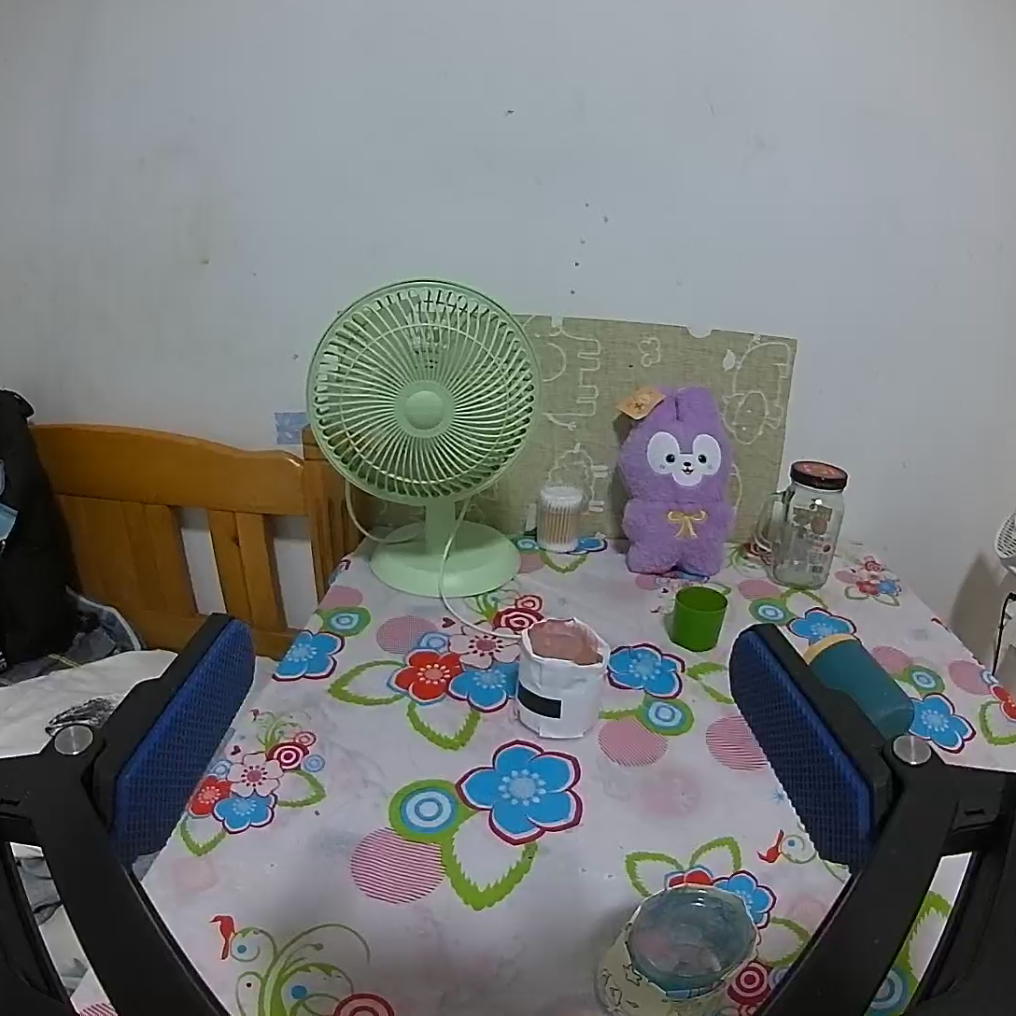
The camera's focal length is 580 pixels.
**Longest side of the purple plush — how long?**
21.4 centimetres.

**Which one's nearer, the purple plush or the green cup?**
The green cup.

